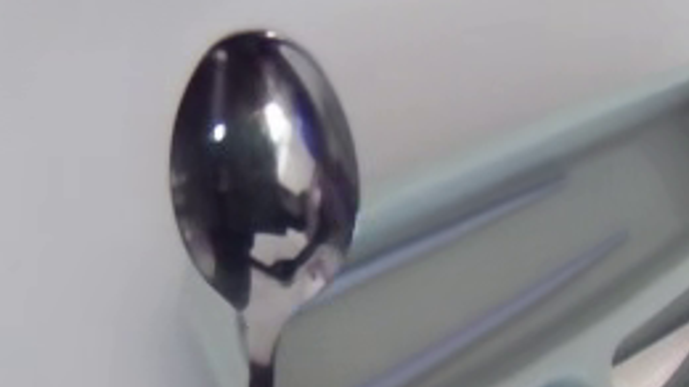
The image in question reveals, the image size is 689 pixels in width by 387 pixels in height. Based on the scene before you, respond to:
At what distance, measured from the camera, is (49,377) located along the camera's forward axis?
7.54 inches

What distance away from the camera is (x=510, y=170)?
0.855ft

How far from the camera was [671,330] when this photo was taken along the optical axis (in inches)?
10.83

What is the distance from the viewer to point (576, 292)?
0.881ft

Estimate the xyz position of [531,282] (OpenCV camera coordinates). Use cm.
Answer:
(8.7, 3.9, 26.6)

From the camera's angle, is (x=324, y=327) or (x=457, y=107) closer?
(x=324, y=327)

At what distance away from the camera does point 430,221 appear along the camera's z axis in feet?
0.84

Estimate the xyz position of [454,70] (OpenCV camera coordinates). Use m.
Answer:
(0.058, -0.065, 0.308)

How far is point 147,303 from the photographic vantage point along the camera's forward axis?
21.4 centimetres

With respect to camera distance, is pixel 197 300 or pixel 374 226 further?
pixel 374 226

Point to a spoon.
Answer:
(258, 176)

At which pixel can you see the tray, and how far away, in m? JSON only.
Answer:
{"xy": [488, 239], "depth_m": 0.269}

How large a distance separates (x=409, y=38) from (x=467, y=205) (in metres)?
0.10

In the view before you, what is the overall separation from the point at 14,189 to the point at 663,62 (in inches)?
15.93

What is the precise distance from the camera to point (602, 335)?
21.1 centimetres

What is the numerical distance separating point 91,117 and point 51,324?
0.298 ft

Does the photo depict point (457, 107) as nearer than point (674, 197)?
Yes

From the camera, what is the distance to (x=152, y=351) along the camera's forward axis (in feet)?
0.68

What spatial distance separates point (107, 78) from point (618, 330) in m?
0.24
